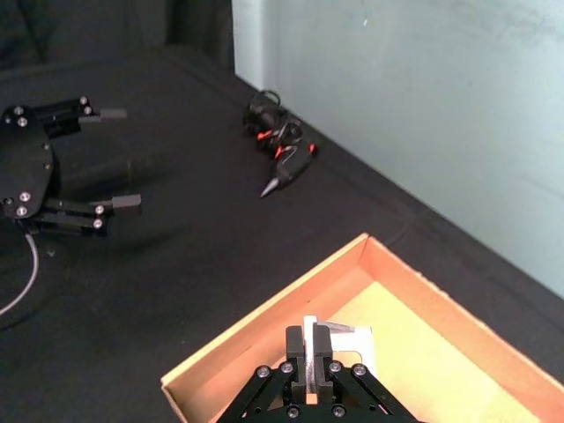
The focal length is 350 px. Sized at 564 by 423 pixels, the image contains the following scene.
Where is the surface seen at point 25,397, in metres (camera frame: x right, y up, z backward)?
(-0.170, -0.123, -0.228)

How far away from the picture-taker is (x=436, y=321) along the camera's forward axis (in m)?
0.288

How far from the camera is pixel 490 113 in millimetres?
563

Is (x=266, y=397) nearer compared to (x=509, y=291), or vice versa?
(x=266, y=397)

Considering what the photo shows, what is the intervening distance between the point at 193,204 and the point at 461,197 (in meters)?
0.529

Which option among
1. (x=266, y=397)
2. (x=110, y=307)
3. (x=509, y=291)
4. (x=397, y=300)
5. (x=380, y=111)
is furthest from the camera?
(x=380, y=111)

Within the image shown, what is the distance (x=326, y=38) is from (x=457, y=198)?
1.461 ft

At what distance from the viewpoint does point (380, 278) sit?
31.8 centimetres

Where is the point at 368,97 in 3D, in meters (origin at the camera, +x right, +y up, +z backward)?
(0.188, 0.247, -0.743)

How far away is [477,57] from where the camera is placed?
1.792 feet

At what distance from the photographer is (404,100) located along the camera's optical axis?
67.7 cm

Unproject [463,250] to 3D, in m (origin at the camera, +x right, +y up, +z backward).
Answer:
(0.190, -0.040, -0.361)

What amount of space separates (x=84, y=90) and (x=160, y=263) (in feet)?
1.173

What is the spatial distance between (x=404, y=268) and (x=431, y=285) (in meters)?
0.024

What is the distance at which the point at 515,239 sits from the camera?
2.016 ft

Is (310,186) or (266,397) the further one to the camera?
(310,186)

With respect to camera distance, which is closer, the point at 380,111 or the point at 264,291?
the point at 264,291

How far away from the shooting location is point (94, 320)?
270mm

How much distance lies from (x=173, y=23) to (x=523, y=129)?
2.172 feet

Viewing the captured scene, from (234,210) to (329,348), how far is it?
0.244 meters

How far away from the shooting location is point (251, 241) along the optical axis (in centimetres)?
34.3

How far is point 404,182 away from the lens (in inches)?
29.82

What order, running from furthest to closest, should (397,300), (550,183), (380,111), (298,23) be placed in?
(298,23) > (380,111) > (550,183) > (397,300)
